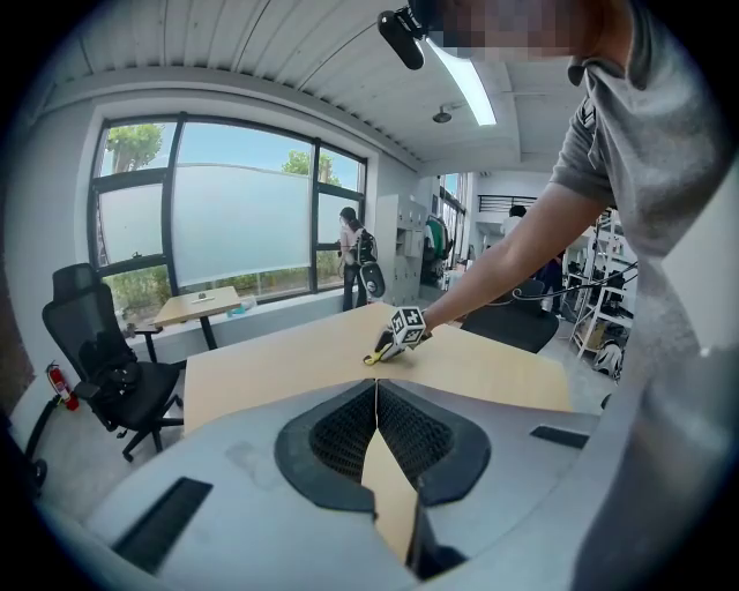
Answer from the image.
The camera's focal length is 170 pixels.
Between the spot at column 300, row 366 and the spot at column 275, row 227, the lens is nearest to the spot at column 300, row 366.
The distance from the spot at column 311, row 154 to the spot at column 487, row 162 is 2.56 meters.
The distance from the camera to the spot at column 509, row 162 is 1.81 meters.
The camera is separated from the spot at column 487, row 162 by 2.02 meters.
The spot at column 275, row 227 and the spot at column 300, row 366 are 1.86 meters apart.
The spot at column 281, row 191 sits 1.71 meters from the camera.
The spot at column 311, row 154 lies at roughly 1.76 meters from the camera.
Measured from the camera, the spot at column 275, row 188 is 1.66 meters away.
